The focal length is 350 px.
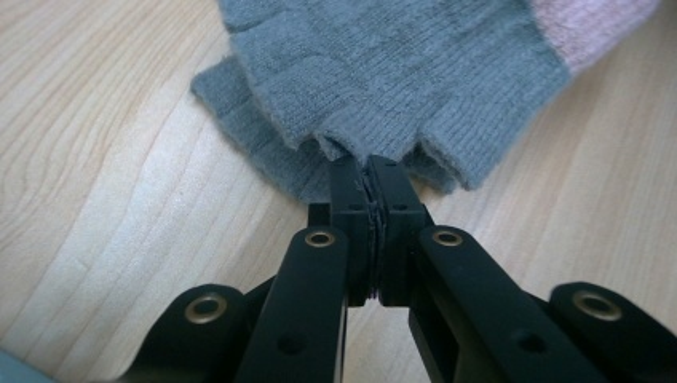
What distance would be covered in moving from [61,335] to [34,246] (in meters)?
0.04

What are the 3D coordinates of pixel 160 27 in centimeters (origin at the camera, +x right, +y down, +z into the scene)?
(-8.4, -7.8, 16.3)

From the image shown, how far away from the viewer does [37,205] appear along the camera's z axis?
5.23 inches

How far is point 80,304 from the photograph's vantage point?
124 mm

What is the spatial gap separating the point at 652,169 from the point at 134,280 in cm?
23.5

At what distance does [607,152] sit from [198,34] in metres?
0.20

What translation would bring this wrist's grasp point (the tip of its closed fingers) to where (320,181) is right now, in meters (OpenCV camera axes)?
(-0.012, 0.000, 0.028)

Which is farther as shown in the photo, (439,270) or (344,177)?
(344,177)

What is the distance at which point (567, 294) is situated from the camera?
6.1 centimetres

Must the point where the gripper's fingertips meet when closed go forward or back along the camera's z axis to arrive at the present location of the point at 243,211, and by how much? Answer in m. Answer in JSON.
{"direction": "forward", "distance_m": 0.033}

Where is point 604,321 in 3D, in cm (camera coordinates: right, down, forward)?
(4.3, 2.1, 5.6)

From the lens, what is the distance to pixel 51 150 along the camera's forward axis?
0.14 meters

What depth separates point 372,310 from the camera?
0.440 feet

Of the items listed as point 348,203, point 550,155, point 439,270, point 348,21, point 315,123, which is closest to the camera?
point 439,270

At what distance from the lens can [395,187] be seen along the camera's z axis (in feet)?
0.30

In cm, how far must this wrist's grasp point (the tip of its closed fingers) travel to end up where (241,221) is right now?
5.6

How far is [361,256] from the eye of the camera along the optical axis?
0.274 feet

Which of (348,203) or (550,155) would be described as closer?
(348,203)

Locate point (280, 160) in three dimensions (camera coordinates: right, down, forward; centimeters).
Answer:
(-2.4, -1.3, 14.3)

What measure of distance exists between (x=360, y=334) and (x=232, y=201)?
72 mm

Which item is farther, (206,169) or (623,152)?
(623,152)

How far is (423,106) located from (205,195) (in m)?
0.09

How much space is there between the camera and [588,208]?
0.515ft

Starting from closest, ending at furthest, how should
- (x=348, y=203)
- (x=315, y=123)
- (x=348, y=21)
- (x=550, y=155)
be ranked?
(x=348, y=203)
(x=315, y=123)
(x=348, y=21)
(x=550, y=155)

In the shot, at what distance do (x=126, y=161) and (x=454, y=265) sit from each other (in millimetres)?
135

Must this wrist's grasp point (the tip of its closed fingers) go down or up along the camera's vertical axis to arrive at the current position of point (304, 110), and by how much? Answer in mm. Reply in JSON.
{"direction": "up", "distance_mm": 22}

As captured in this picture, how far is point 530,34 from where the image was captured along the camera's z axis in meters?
0.14
